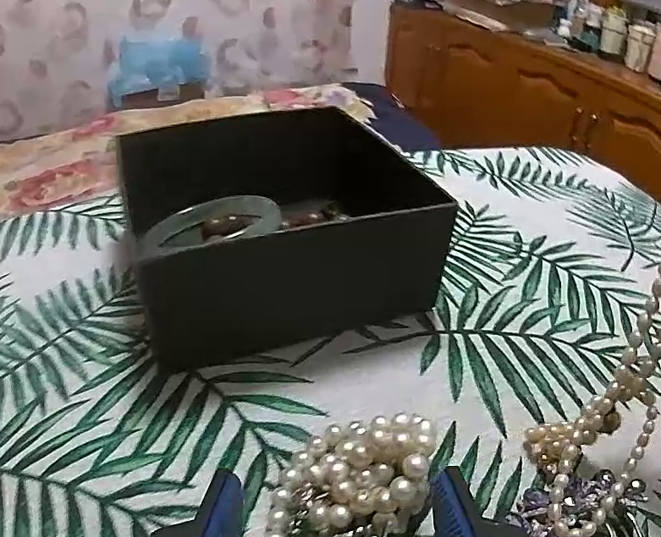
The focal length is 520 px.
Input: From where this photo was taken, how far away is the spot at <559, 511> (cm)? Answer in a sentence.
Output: The camera is separated from the spot at <559, 511> by 15.0cm.
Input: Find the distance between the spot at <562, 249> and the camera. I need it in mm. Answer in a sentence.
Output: The distance between the lens and the spot at <562, 249> is 299mm.
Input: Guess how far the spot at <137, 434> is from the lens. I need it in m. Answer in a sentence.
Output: The depth of the spot at <137, 434> is 0.174m.
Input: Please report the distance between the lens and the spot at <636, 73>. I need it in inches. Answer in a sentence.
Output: The distance from the camera to the spot at <636, 73> is 53.1in.
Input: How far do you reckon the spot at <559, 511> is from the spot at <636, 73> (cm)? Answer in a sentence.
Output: The Euclidean distance from the spot at <559, 511> to the spot at <636, 73> measures 164.4cm.
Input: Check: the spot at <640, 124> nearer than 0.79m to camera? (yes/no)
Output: No
